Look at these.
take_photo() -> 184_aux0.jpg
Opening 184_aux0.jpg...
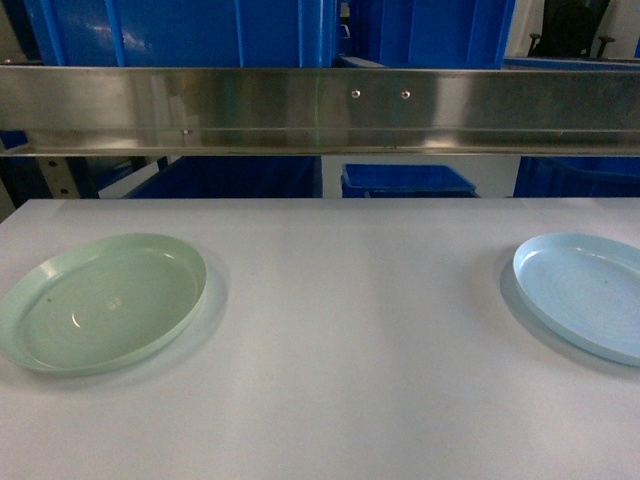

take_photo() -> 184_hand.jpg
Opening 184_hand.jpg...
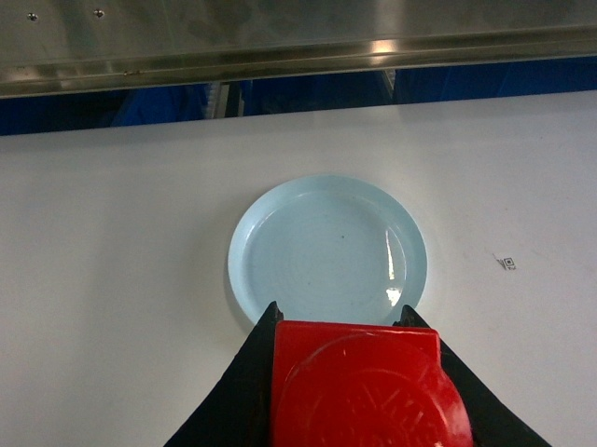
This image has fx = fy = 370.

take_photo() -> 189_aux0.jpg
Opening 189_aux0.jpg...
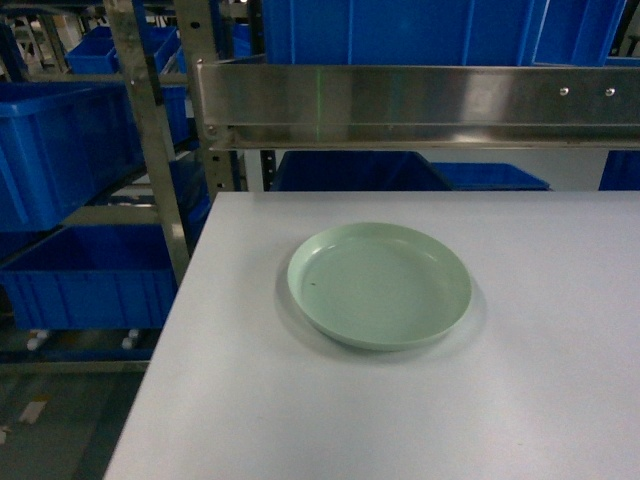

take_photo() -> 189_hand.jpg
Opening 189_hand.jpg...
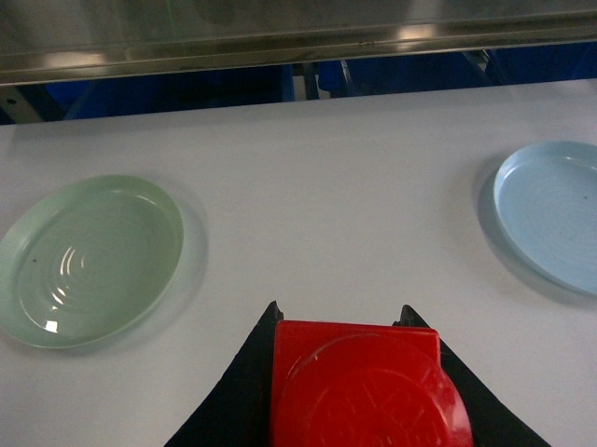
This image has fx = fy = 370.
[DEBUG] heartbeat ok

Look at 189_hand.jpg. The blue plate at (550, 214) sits 38 centimeters from the camera.
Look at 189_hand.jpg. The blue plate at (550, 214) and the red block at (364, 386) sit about 40 centimeters from each other.
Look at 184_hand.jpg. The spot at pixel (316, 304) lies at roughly 34 centimeters from the camera.
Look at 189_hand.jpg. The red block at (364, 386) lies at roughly 6 centimeters from the camera.
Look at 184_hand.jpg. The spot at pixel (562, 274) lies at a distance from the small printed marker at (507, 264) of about 5 centimeters.
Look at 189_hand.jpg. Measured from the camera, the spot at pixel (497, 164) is 42 centimeters away.
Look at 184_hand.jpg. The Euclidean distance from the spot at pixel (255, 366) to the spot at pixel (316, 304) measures 27 centimeters.
